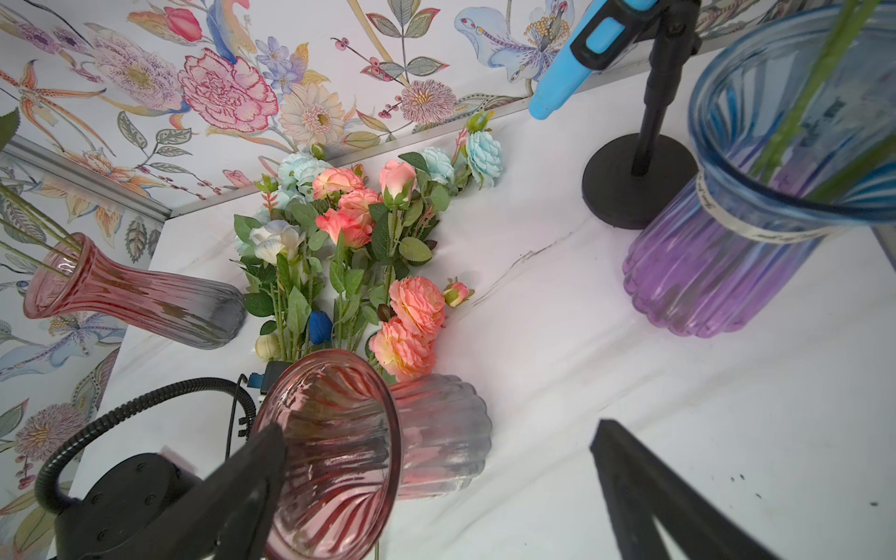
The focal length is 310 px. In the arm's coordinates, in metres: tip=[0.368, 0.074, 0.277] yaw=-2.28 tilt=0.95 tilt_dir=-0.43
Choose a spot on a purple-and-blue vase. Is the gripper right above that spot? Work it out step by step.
Purple-and-blue vase: pixel (704, 281)
Where the gripper would land: (532, 431)
Gap right in the picture ≈ 0.146 m
Gap up in the picture ≈ 0.097 m
Picture right, in the arm's axes = (cos(yaw), sin(yaw)) = (cos(-2.28), sin(-2.28)) = (-0.651, -0.759)
Picture up, in the arm's axes = (-sin(yaw), cos(yaw)) = (0.759, -0.651)
Move = gap right · picture right + gap up · picture up = 0.146 · (-0.651, -0.759) + 0.097 · (0.759, -0.651) = (-0.021, -0.174) m
Target = tip + move = (0.368, 0.074) + (-0.021, -0.174) = (0.347, -0.100) m
Length of the move = √((-0.021)² + (-0.174)²) = 0.175 m
Lined up (within 0.02 m)? 0.175 ≥ 0.02, so no
